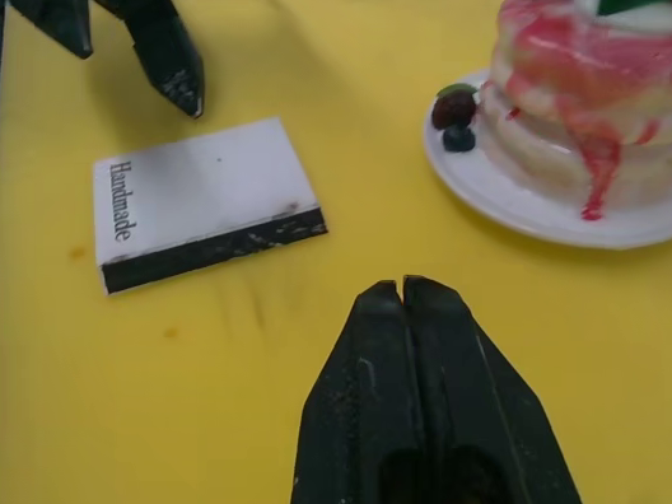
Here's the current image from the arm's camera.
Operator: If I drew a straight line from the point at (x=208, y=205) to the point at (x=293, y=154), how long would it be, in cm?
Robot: 4.5
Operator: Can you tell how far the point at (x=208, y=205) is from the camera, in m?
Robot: 0.204
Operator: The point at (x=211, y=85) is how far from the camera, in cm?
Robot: 26.8
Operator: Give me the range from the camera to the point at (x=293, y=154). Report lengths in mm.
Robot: 222
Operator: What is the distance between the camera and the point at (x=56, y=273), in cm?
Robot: 19.3
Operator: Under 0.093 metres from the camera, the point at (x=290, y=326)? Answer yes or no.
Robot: No.
